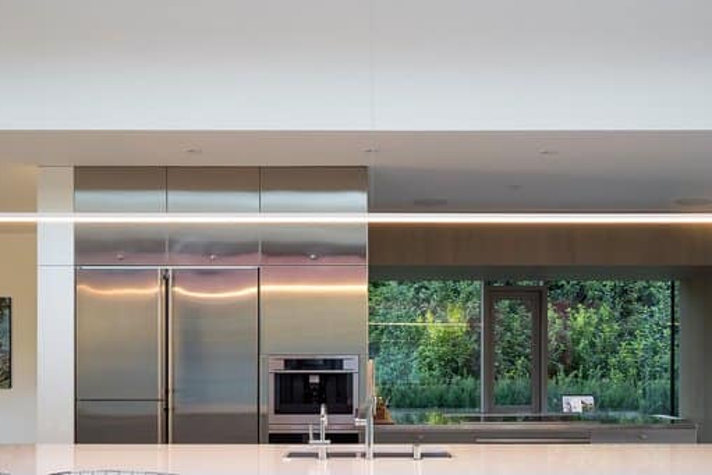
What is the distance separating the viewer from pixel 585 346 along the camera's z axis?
404 inches

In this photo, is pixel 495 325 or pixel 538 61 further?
pixel 495 325

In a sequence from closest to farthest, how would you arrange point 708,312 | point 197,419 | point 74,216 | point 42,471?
point 42,471 < point 74,216 < point 197,419 < point 708,312

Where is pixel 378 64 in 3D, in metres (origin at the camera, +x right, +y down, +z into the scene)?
(0.11, -0.86, 5.35)

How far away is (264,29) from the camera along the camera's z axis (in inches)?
204

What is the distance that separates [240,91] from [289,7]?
0.61 metres

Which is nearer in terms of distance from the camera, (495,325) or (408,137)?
(408,137)

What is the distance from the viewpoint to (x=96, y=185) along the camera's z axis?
261 inches

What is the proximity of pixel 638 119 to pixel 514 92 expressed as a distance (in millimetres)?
640

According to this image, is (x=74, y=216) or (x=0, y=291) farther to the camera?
(x=0, y=291)

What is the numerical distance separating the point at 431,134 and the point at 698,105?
136 centimetres

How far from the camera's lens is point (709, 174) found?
704 centimetres

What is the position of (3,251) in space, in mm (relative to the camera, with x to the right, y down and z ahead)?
(-3440, 138, 10569)

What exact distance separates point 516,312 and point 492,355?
1.55ft

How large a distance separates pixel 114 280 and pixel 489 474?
3.41 metres

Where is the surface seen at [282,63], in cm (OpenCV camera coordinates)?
(-37, -86, 537)

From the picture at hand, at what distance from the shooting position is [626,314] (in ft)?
33.9

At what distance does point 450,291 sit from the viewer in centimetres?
1020

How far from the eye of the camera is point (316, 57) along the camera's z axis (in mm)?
5340

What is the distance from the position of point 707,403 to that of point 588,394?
112cm

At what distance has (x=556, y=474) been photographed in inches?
155

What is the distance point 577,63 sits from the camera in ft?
17.5

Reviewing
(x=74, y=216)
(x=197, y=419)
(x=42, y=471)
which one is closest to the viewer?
(x=42, y=471)
